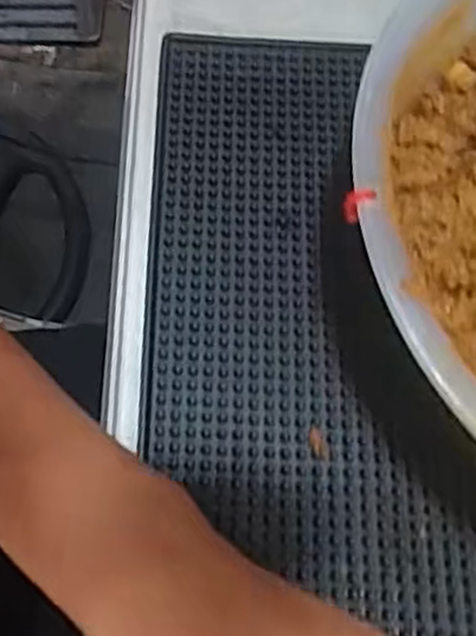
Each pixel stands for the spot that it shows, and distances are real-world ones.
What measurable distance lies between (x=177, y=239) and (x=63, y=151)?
0.823m

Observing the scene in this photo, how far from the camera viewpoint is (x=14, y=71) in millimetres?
1242

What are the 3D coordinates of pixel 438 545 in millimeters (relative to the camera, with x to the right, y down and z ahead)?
(76, 85, 344)

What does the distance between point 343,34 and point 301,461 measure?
200mm

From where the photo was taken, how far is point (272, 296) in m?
0.366

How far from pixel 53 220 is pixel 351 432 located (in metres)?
0.814

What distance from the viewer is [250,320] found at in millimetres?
361

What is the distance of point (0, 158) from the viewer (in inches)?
44.48

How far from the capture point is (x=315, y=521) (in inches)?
13.37

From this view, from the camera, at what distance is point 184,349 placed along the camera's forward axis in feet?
1.155

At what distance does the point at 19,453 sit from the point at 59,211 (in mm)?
831

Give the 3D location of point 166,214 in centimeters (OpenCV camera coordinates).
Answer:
(-3.3, -4.7, 37.1)

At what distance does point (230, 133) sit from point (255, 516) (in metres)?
0.171

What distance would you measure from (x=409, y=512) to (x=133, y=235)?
168 millimetres

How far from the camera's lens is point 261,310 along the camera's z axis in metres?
0.363

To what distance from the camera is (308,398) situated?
0.354 metres

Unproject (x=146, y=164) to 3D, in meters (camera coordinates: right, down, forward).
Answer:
(-0.044, -0.074, 0.386)

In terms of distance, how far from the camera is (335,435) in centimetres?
35.0
